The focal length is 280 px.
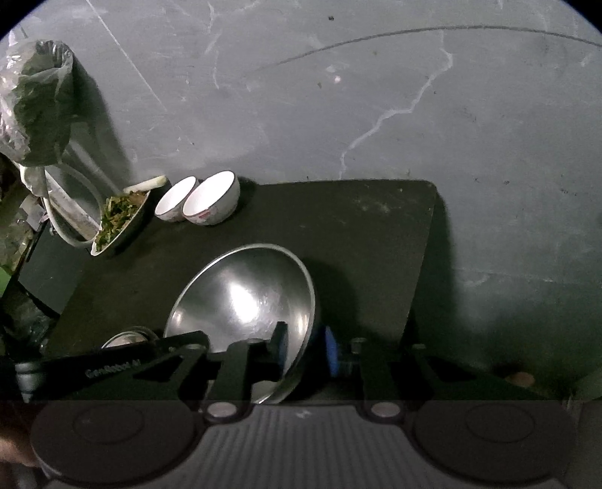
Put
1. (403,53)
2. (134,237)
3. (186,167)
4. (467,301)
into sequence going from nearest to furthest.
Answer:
1. (403,53)
2. (467,301)
3. (186,167)
4. (134,237)

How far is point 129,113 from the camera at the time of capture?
331 millimetres

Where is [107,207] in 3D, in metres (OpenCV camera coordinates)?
(-0.393, -0.111, 0.447)

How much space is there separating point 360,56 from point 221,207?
223mm

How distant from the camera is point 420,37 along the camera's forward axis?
0.14 m

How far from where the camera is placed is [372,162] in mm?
258

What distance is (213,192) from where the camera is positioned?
34.6cm

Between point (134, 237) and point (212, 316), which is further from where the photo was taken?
point (134, 237)

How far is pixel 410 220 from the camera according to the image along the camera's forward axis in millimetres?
217

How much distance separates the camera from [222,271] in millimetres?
202

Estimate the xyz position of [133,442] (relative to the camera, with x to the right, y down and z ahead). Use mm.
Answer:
(-33, 35, 38)

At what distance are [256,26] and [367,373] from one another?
25.8cm

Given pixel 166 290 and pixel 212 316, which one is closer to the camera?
pixel 212 316

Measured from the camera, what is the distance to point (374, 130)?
0.23m

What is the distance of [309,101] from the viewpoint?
0.743 feet

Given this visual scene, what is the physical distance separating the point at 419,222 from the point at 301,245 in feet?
0.35

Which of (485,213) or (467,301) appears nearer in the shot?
(485,213)

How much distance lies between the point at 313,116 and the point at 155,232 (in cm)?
33.3

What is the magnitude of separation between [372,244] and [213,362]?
16.6cm

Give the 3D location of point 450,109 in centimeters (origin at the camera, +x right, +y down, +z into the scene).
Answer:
(11.4, -12.0, 17.3)

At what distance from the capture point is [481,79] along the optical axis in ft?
0.45

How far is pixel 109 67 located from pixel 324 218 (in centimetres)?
38.1

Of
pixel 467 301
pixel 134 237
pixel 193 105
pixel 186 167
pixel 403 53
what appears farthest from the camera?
pixel 134 237
